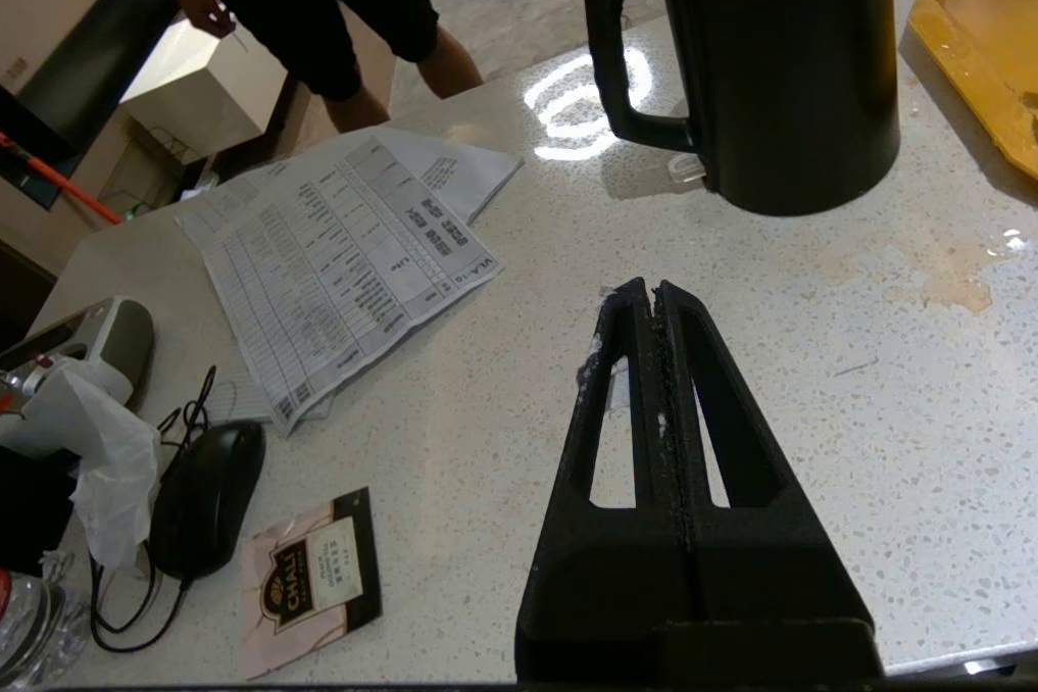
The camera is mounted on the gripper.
Query: How long is the mouse in reality, in centimeters?
Result: About 11.0 cm
Query: Which object, the kettle or the bottle, has more distance to the camera?
Result: The bottle
Query: Depth reading at the mouse, in centimeters?
Result: About 46.3 cm
